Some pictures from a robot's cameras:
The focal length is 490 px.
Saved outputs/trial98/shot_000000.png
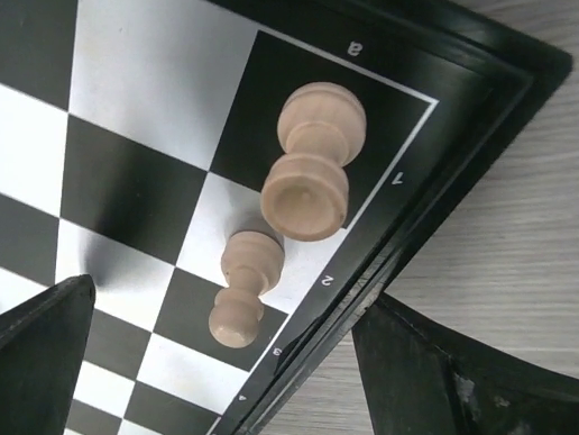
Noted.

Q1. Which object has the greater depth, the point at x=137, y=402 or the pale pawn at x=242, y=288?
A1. point at x=137, y=402

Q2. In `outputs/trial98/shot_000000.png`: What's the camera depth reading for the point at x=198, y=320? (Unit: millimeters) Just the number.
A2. 150

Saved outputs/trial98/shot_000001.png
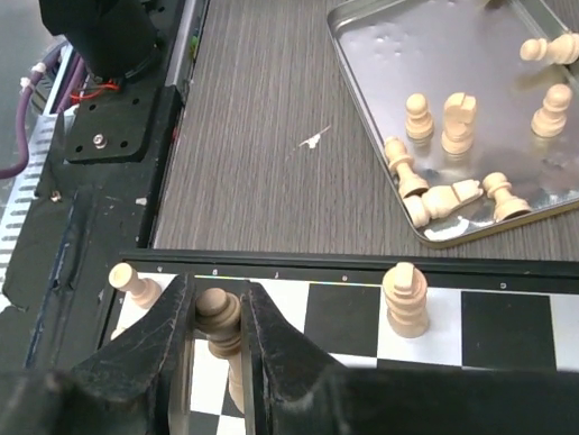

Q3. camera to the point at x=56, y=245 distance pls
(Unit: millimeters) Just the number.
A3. 324

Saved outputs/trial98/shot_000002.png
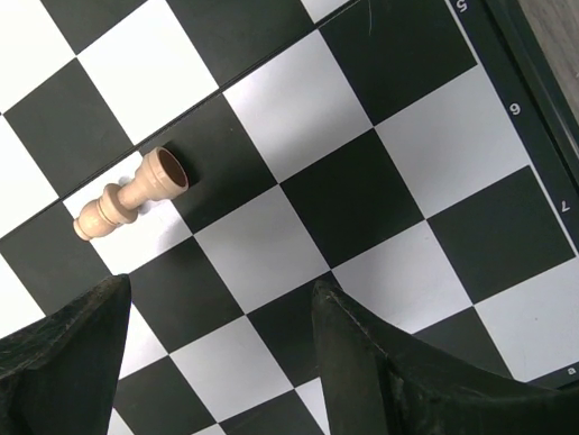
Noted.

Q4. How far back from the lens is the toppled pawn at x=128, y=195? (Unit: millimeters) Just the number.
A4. 157

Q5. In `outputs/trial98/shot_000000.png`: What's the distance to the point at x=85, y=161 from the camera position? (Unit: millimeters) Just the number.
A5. 119

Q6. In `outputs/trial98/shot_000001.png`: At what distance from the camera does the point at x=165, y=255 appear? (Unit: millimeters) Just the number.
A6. 279

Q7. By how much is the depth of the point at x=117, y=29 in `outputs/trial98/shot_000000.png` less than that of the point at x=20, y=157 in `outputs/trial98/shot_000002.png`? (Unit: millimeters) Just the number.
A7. 69

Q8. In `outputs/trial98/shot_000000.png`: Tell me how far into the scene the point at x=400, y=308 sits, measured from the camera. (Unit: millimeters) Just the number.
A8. 119

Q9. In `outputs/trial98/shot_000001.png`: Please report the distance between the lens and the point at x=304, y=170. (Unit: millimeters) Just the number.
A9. 312

